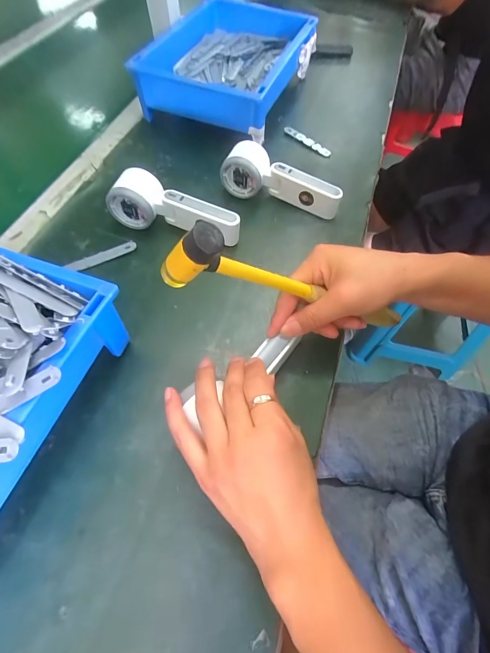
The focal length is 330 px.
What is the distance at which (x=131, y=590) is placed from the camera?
10.33 inches

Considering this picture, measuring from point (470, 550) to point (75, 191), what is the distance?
2.154 ft

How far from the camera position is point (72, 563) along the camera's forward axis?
0.891ft

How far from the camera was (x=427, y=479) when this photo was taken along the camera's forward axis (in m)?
0.404

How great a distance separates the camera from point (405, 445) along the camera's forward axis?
411 millimetres

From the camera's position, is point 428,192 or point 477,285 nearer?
point 477,285

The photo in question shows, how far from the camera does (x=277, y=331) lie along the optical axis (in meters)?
0.313

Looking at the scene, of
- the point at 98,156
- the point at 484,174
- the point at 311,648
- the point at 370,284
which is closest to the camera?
the point at 311,648

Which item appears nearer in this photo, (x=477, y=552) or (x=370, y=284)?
(x=370, y=284)

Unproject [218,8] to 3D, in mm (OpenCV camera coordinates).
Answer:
(-50, -628, 665)

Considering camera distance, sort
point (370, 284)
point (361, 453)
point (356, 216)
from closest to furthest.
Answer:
point (370, 284) < point (361, 453) < point (356, 216)

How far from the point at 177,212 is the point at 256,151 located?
0.149 meters

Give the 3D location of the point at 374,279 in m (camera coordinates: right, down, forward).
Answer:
(0.114, -0.041, 0.285)

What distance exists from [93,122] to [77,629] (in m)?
2.752

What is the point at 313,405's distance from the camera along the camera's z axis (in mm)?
336

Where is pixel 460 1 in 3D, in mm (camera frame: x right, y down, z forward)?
(595, -895, 899)

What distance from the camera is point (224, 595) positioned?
0.842 ft

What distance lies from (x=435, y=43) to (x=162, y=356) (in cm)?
131.4

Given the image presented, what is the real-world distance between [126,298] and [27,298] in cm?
11.8

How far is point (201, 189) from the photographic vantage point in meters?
0.497

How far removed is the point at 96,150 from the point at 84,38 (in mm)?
1494

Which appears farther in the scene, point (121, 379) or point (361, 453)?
point (361, 453)

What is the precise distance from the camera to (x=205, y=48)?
0.619 m
